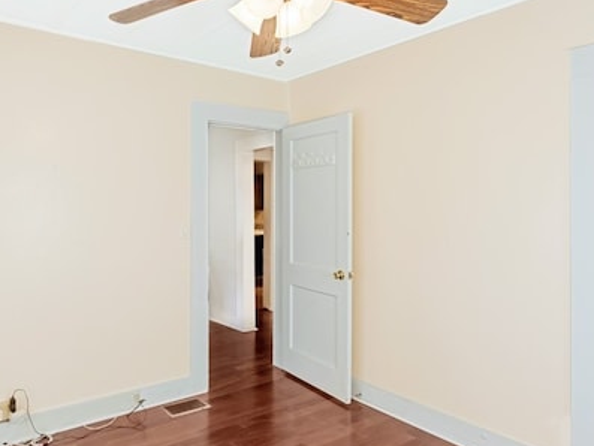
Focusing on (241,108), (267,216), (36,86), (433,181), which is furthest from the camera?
(267,216)

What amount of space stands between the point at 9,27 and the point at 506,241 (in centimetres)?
311

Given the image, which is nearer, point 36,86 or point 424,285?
point 36,86

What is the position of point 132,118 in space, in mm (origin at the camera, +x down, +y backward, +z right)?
(-721, -2950, -1145)

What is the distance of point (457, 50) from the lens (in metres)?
2.86

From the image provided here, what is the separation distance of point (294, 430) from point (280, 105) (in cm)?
253

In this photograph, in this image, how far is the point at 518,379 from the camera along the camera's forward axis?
264 cm

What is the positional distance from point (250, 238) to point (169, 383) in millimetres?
2264

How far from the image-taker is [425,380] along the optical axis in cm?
303

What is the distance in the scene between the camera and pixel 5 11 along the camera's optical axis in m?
2.27

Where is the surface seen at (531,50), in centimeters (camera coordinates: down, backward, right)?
(-91, -258, 121)

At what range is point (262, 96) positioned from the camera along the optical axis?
3.74 metres

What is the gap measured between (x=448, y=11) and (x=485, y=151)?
2.70 ft

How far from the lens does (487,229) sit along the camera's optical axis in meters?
2.77

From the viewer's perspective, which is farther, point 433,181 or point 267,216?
point 267,216

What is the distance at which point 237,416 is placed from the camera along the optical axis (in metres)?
2.99

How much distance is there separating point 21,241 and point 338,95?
248cm

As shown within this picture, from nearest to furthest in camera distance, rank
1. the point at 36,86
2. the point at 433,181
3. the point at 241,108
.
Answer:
the point at 36,86 < the point at 433,181 < the point at 241,108

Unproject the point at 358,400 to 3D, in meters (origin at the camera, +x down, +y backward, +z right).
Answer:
(1.28, -3.36, 0.42)

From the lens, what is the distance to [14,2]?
7.14 ft

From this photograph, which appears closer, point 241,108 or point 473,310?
point 473,310

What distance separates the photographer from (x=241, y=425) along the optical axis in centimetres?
288

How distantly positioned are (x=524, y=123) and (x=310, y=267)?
1.73 metres
